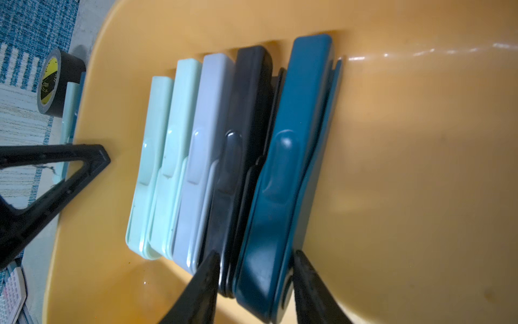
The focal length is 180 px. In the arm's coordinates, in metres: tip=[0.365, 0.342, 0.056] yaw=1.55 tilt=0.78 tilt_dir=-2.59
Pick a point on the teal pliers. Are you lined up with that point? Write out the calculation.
Teal pliers: at (286, 168)
Where the gripper would land if lowered vertically: (257, 264)
Error right in the picture ≈ 0.019 m
Error up in the picture ≈ 0.046 m
Picture right, in the arm's axes = (cos(yaw), sin(yaw)) = (cos(1.55), sin(1.55)) = (0.021, 1.000)
Picture up, in the arm's axes = (-sin(yaw), cos(yaw)) = (-1.000, 0.021)
Move = error right · picture right + error up · picture up = 0.019 · (0.021, 1.000) + 0.046 · (-1.000, 0.021) = (-0.046, 0.020) m
Target = tip + move = (0.365, 0.342) + (-0.046, 0.020) = (0.319, 0.362) m
Distance to move = √((-0.046)² + 0.020²) = 0.050 m
Lined up (within 0.02 m)? 0.050 ≥ 0.02, so no
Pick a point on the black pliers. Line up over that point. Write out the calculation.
Black pliers: at (248, 112)
Where the gripper would land if lowered vertically: (257, 264)
Error right in the picture ≈ -0.002 m
Error up in the picture ≈ 0.076 m
Picture right, in the arm's axes = (cos(yaw), sin(yaw)) = (cos(1.55), sin(1.55)) = (0.021, 1.000)
Picture up, in the arm's axes = (-sin(yaw), cos(yaw)) = (-1.000, 0.021)
Move = error right · picture right + error up · picture up = -0.002 · (0.021, 1.000) + 0.076 · (-1.000, 0.021) = (-0.076, 0.000) m
Target = tip + move = (0.365, 0.342) + (-0.076, 0.000) = (0.289, 0.342) m
Distance to move = √((-0.076)² + 0.000²) = 0.076 m
Lined up before moving (within 0.02 m)? 0.076 ≥ 0.02, so no
